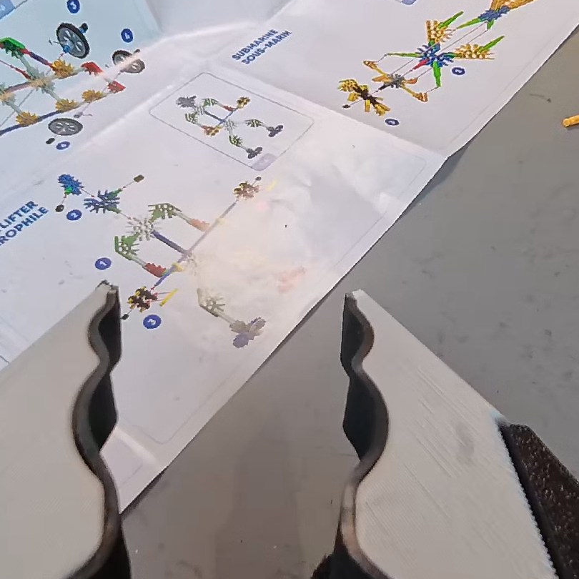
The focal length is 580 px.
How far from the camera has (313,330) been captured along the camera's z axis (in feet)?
0.715

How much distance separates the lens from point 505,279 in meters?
0.238

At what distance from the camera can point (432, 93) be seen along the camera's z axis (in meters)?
0.316

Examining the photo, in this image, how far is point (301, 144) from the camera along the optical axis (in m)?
0.287

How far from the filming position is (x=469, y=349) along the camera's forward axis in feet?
0.707

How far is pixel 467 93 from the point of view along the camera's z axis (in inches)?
12.49

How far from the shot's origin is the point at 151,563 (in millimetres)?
160

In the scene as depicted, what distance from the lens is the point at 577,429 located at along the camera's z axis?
0.196 meters
